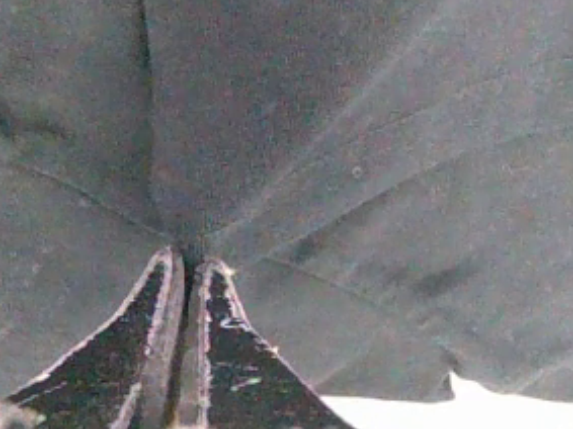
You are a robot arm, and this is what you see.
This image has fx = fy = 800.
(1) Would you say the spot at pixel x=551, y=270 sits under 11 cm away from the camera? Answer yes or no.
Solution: No
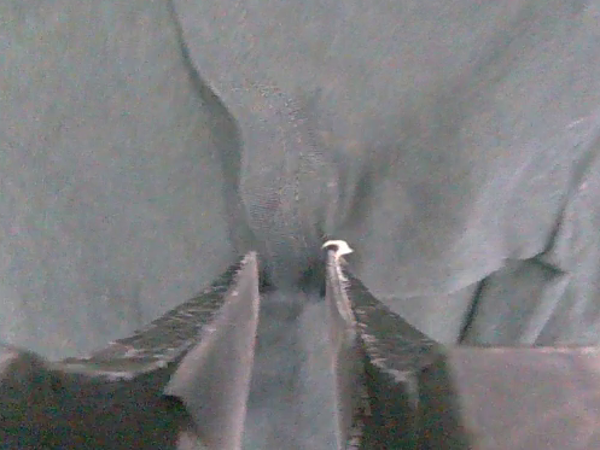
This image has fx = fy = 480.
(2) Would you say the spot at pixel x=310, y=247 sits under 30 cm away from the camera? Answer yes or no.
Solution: Yes
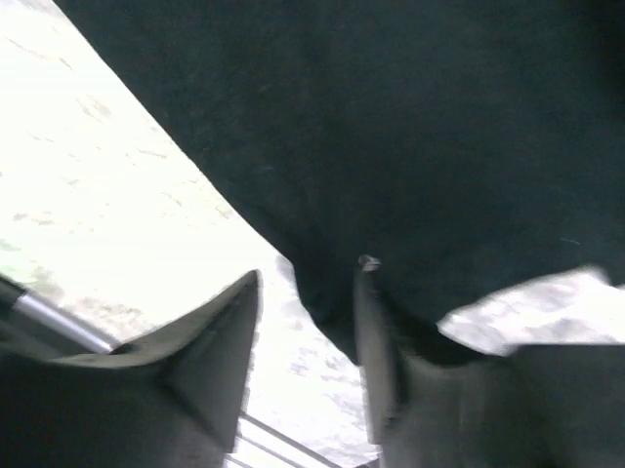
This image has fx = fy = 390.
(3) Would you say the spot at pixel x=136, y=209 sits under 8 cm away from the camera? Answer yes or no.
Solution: No
